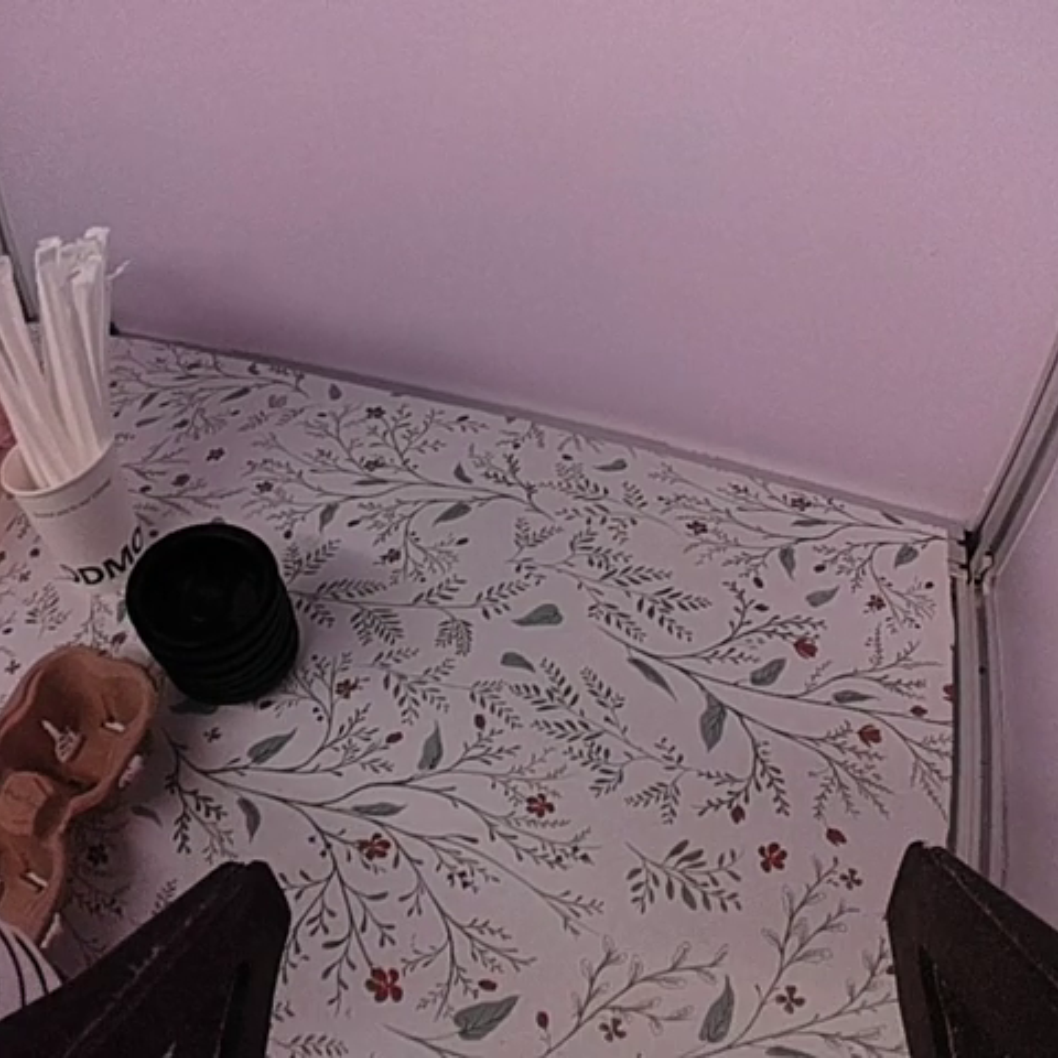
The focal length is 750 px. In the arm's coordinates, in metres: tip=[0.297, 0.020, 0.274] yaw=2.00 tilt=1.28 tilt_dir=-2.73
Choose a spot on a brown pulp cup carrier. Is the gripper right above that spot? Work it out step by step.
Brown pulp cup carrier: at (67, 737)
Where the gripper would land: below the picture
Error right in the picture ≈ -0.301 m
Error up in the picture ≈ 0.164 m
Picture right, in the arm's axes = (cos(yaw), sin(yaw)) = (cos(2.00), sin(2.00)) = (-0.416, 0.909)
Picture up, in the arm's axes = (-sin(yaw), cos(yaw)) = (-0.909, -0.416)
Move = error right × picture right + error up × picture up = -0.301 × (-0.416, 0.909) + 0.164 × (-0.909, -0.416) = (-0.024, -0.342) m
Goal = tip + move = (0.297, 0.020) + (-0.024, -0.342) = (0.273, -0.322) m
Distance to move = √((-0.024)² + (-0.342)²) = 0.343 m
Lined up (within 0.02 m)? 0.343 ≥ 0.02, so no
